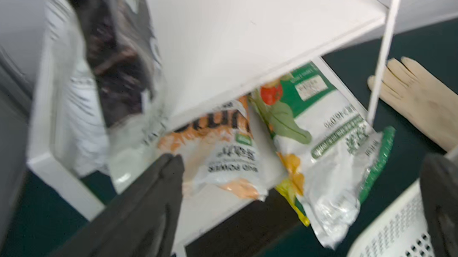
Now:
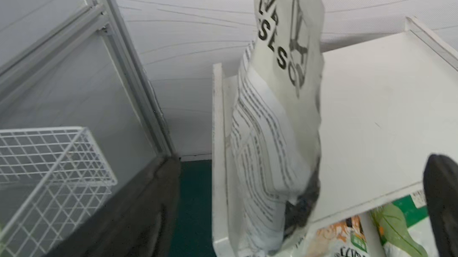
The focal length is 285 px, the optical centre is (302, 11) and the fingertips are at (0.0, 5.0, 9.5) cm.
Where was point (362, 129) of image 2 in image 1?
[235, 29]
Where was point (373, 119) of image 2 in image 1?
[248, 19]
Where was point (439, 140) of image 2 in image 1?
[308, 27]
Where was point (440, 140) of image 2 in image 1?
[310, 26]
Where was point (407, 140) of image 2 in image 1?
[279, 31]
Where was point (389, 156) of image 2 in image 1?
[260, 46]
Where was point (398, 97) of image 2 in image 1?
out of view
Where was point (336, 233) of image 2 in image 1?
[220, 136]
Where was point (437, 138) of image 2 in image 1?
[307, 26]
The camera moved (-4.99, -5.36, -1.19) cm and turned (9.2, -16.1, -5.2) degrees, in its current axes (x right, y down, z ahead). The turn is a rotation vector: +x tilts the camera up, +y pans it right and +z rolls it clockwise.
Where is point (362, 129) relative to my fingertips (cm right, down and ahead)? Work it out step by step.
Match in image 1: (235, 29)
Lens distortion: small, but non-square pixels can throw off triangulation
Depth ≈ 28.6 cm
Right of the camera ≈ 6.0 cm
Down from the camera ≈ 11.2 cm
Offset = (right, down, depth) − fingertips = (6.0, 11.2, 28.6) − (0.0, 5.0, 9.5) = (6.0, 6.2, 19.1) cm
Between the fingers? no
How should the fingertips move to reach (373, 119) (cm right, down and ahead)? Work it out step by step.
Match in image 1: (248, 19)
Lens distortion: small, but non-square pixels can throw off triangulation
Depth ≈ 29.6 cm
Right of the camera ≈ 7.4 cm
Down from the camera ≈ 10.6 cm
Offset = (right, down, depth) − fingertips = (7.4, 10.6, 29.6) − (0.0, 5.0, 9.5) = (7.4, 5.6, 20.1) cm
Between the fingers? no
